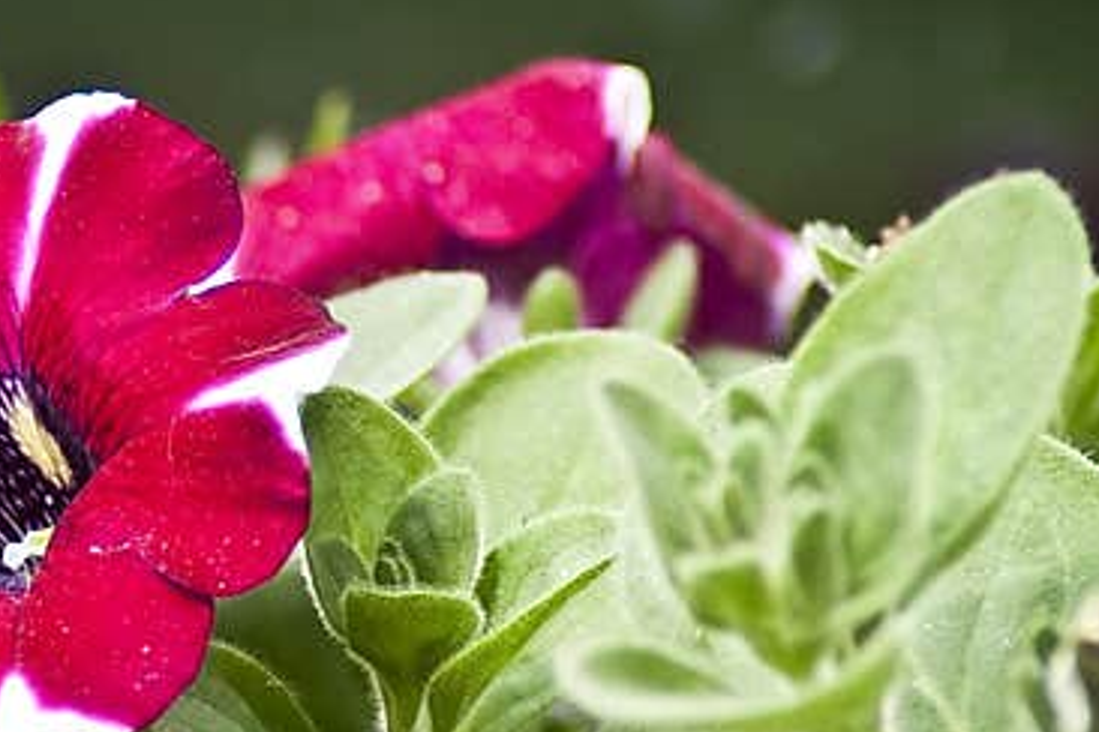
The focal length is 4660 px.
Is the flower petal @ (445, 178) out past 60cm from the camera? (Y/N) N
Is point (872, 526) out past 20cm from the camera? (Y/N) Y
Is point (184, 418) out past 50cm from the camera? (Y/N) N
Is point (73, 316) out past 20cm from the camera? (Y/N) Y
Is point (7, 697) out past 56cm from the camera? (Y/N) N
